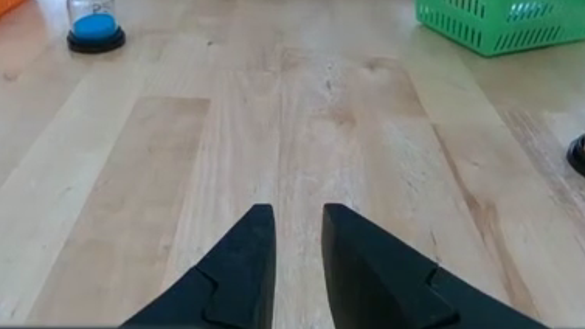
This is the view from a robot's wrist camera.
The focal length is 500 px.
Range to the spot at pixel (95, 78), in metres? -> Approximately 0.340 m
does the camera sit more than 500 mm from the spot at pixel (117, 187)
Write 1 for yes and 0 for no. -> 0
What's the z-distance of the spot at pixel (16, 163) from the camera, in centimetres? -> Approximately 25.7 cm
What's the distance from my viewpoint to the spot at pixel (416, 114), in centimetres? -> Approximately 32.7 cm
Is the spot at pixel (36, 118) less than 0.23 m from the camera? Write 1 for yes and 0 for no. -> 0
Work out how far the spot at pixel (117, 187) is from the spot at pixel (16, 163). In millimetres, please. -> Approximately 61 mm
